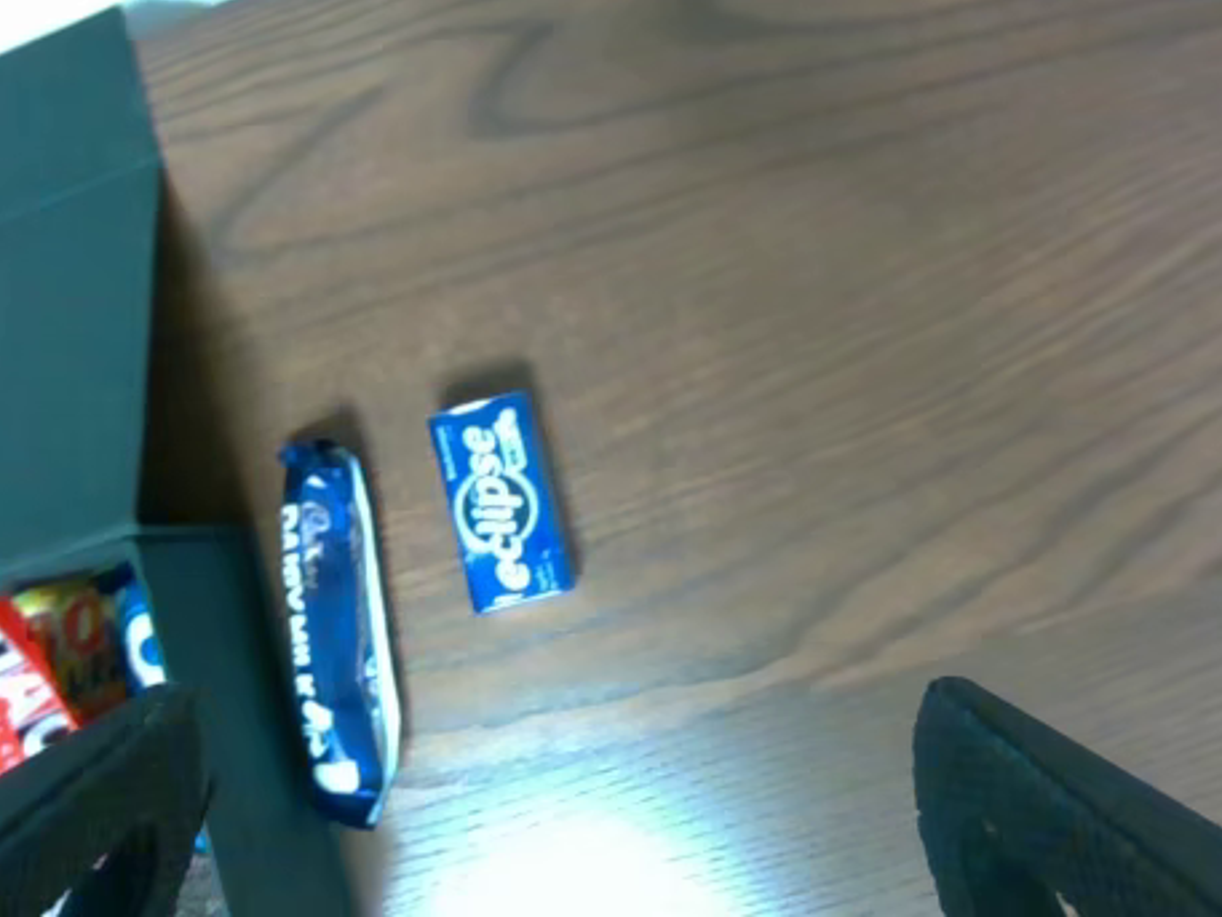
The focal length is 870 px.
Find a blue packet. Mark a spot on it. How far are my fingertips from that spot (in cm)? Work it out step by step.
Where the fingertips would meet: pixel (543, 750), depth ≈ 9.5 cm
Blue packet: pixel (504, 503), depth ≈ 32.5 cm
Ahead = object depth - fingertip depth = 32.5 - 9.5 = 23.0 cm
Right of the fingertips ≈ -1.5 cm
Down from the fingertips ≈ -0.8 cm
Straight-line distance = √(ahead² + right² + down²) = √(23.0² + (-1.5)² + (-0.8)²) = 23.1 cm
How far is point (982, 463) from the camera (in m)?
0.323
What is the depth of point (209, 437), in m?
0.368
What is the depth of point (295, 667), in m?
0.328
